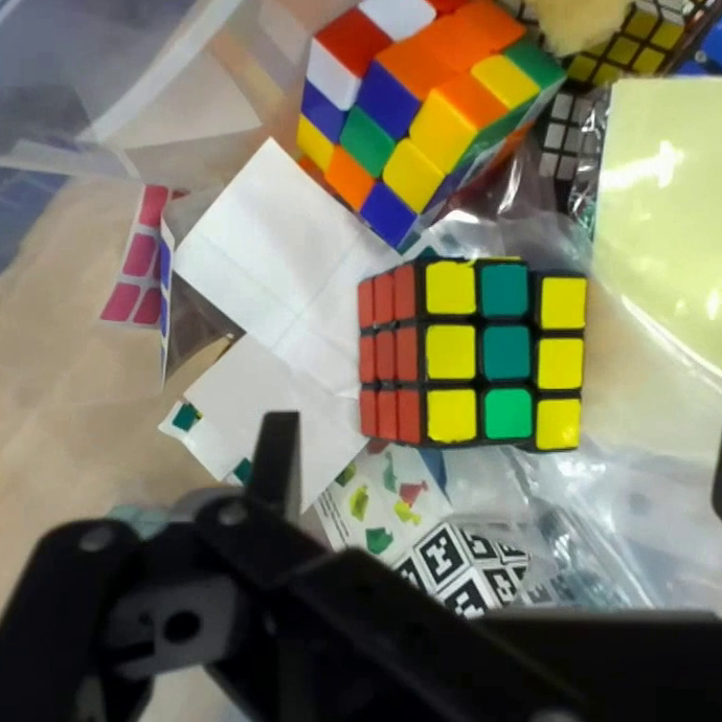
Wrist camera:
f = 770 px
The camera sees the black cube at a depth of 225 mm.
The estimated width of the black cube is 73 mm.
